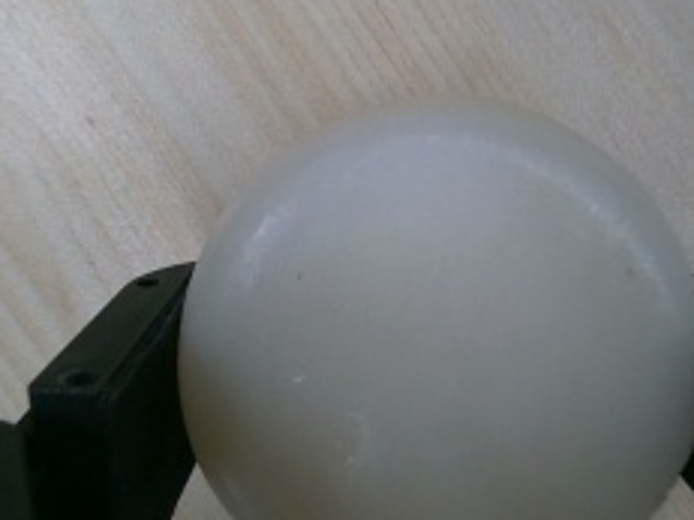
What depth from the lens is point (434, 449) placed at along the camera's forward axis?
73 millimetres

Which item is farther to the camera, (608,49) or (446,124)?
(608,49)

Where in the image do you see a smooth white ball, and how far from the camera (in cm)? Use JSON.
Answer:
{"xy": [440, 365], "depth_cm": 7.1}

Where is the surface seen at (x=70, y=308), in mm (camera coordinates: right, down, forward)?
(-53, 9, 125)

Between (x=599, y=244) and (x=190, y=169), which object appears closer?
(x=599, y=244)

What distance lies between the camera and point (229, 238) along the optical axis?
7.6 cm

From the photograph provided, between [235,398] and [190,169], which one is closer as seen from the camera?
[235,398]

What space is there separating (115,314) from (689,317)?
2.69 inches

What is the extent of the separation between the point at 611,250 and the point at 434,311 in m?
0.021

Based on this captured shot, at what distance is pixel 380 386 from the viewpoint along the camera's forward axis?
0.072m

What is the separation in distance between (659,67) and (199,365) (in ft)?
0.306

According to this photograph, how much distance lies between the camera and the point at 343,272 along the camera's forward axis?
71 millimetres

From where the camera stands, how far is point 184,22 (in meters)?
0.117

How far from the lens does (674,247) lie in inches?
2.91

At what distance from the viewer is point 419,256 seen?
0.070m

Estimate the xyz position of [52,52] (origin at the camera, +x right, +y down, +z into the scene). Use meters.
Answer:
(-0.053, -0.038, 0.119)

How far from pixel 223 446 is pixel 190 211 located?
5.6cm

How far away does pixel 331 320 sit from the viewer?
0.072 metres
